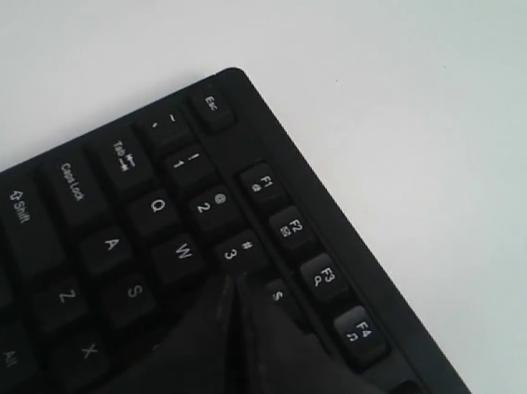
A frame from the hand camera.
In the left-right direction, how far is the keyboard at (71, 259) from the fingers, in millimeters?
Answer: Looks like 53 millimeters to the left.
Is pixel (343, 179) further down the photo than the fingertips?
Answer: No.
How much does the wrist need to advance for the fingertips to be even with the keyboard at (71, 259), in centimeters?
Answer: That'd be 3.6 centimeters.
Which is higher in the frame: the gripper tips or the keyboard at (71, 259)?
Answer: The keyboard at (71, 259) is higher in the frame.
